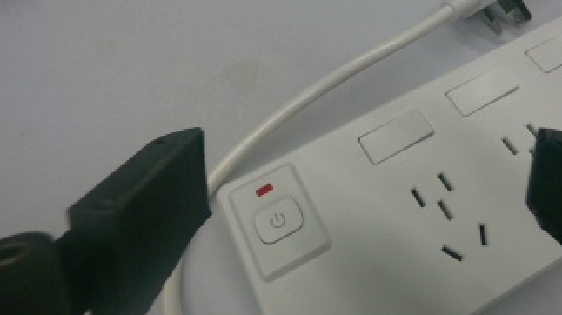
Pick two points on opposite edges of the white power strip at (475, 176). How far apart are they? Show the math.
Real size ≈ 8.5 cm
Edges: (428, 82), (526, 278)
Apparent size = √((526 - 428)² + (278 - 82)²) = 219 px
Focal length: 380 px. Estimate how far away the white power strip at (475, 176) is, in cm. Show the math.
Depth = focal length · real size / apparent size = 380 · 8.5 / 219 = 14.7 cm
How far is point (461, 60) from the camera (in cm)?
20.5
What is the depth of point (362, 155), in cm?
15.6
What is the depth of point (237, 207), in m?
0.150
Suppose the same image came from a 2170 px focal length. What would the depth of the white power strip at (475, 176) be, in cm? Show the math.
Depth = focal length · real size / apparent size = 2170 · 8.5 / 219 = 84.2 cm
